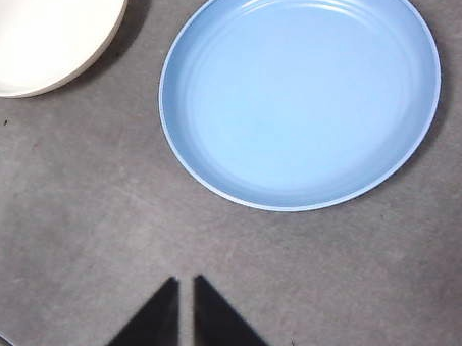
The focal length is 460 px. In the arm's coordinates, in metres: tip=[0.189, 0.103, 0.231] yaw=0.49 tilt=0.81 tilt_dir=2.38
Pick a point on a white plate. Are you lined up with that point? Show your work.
White plate: at (36, 12)
Going straight down, the gripper lands at: (282, 340)
Offset right in the image ~ -0.211 m
Offset up in the image ~ 0.304 m
Image right, in the arm's axes = (cos(yaw), sin(yaw)) = (cos(0.49), sin(0.49)) = (0.882, 0.471)
Image up, in the arm's axes = (-sin(yaw), cos(yaw)) = (-0.471, 0.882)
Move = offset right * image right + offset up * image up = -0.211 * (0.882, 0.471) + 0.304 * (-0.471, 0.882) = (-0.329, 0.169) m
New position = tip + move = (0.189, 0.103) + (-0.329, 0.169) = (-0.140, 0.272) m
Length of the move = sqrt((-0.329)**2 + 0.169**2) = 0.370 m
Lined up (within 0.02 m)? 0.370 >= 0.02, so no
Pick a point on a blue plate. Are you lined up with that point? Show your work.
Blue plate: at (301, 86)
Going straight down, the gripper lands at: (282, 340)
Offset right in the image ~ 0.031 m
Offset up in the image ~ 0.185 m
Image right, in the arm's axes = (cos(yaw), sin(yaw)) = (cos(0.49), sin(0.49)) = (0.882, 0.471)
Image up, in the arm's axes = (-sin(yaw), cos(yaw)) = (-0.471, 0.882)
Move = offset right * image right + offset up * image up = 0.031 * (0.882, 0.471) + 0.185 * (-0.471, 0.882) = (-0.060, 0.178) m
New position = tip + move = (0.189, 0.103) + (-0.060, 0.178) = (0.129, 0.281) m
Length of the move = sqrt((-0.060)**2 + 0.178**2) = 0.188 m
Lined up (within 0.02 m)? 0.188 >= 0.02, so no
